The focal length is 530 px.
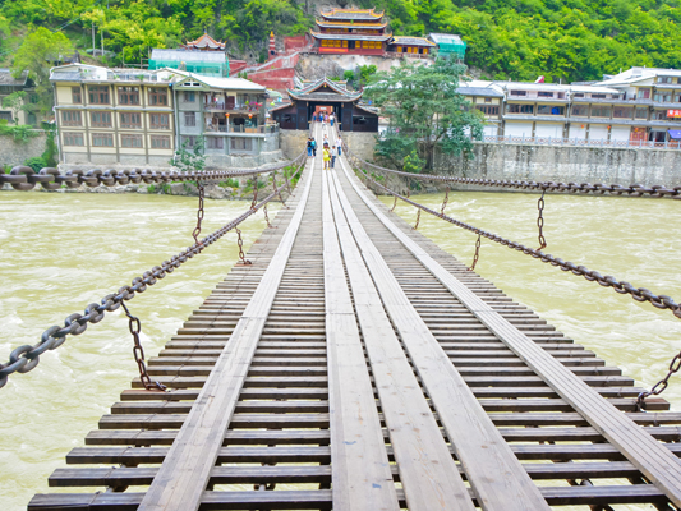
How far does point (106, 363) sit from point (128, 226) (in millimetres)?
10796

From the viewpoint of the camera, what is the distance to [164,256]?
14749mm

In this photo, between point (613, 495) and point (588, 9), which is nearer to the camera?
point (613, 495)

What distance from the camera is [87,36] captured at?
42.1 m

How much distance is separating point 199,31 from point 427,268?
141 feet

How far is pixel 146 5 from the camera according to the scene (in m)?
43.5

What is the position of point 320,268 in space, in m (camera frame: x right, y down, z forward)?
(-0.23, 0.15, 5.86)

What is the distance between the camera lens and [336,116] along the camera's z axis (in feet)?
105

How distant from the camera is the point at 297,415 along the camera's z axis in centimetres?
260

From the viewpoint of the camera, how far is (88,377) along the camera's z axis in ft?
27.1

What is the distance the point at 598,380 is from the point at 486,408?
0.82 meters

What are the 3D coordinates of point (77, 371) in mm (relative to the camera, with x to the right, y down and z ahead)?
(-4179, 1838, 8461)

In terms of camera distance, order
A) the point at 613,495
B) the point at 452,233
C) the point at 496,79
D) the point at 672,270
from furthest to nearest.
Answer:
the point at 496,79 > the point at 452,233 > the point at 672,270 > the point at 613,495

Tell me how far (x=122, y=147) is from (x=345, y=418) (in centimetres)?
2846

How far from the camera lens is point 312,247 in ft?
23.1

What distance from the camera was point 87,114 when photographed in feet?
89.9

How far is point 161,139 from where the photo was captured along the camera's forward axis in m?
27.8

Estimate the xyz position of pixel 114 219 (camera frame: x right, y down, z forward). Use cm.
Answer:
(-844, -136, 1986)

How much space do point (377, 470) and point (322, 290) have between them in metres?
2.86

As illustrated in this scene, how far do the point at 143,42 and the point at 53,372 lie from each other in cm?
3556

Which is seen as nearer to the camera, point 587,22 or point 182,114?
point 182,114

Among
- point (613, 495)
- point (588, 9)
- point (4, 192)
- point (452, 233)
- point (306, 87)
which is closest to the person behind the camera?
point (613, 495)

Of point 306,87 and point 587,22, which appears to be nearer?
point 306,87
